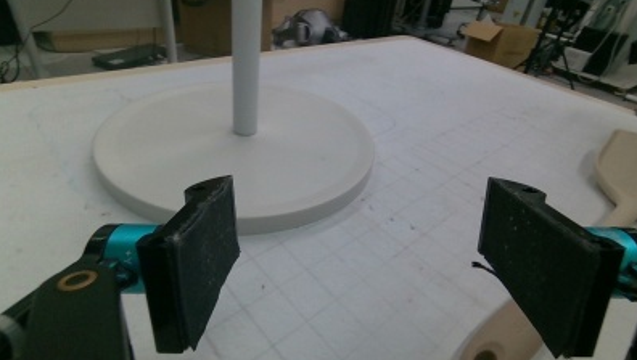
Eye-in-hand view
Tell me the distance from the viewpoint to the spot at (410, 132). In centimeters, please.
The depth is 34 cm.
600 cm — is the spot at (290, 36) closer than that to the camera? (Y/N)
Y.
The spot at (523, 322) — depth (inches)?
6 in from the camera.
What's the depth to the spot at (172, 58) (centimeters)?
It's 183 cm away.
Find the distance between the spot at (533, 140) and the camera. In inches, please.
14 in.
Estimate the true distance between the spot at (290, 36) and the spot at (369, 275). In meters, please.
Around 2.50 m, point to point.
